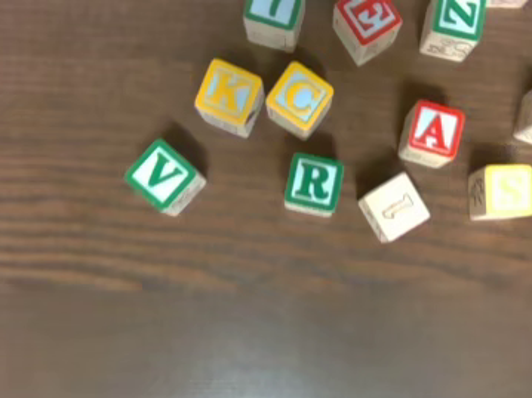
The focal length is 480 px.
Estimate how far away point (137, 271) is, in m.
0.30
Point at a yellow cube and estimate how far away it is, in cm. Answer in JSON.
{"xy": [501, 182], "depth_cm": 28.6}
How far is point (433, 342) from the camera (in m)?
0.32
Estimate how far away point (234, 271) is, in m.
0.30
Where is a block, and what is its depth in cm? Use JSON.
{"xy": [393, 206], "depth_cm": 28.1}
